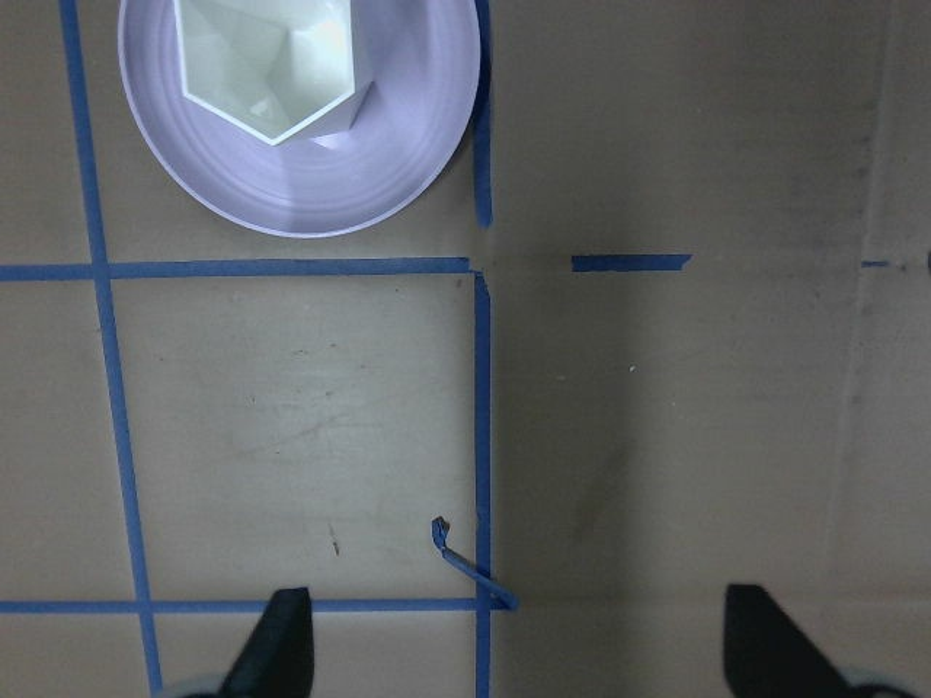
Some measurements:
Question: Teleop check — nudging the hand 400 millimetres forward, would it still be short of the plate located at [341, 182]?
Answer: No

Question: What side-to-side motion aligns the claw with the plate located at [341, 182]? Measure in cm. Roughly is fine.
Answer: Approximately 9 centimetres left.

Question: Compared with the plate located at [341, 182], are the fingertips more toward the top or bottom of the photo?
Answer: The fingertips are closer to the bottom edge than the plate located at [341, 182].

